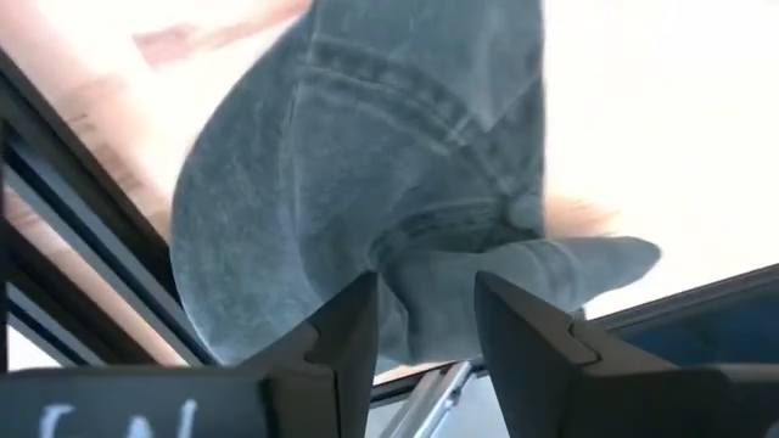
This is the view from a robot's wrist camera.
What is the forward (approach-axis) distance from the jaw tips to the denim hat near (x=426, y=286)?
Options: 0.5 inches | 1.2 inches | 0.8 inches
1.2 inches
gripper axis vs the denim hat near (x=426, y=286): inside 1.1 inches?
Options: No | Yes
Yes
